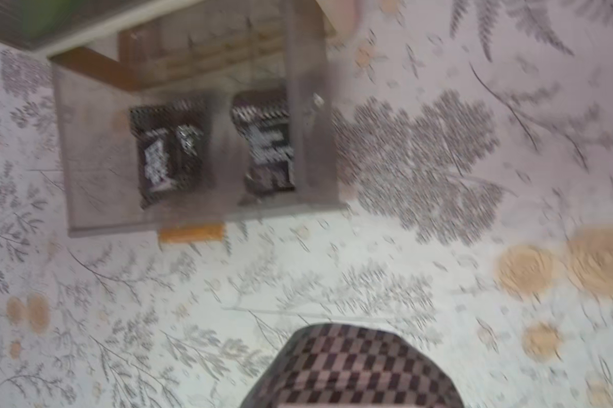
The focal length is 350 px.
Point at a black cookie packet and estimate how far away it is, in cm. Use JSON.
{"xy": [171, 129], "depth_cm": 26.8}
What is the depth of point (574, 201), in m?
0.196
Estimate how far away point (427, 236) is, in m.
0.224
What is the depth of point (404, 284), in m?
0.229
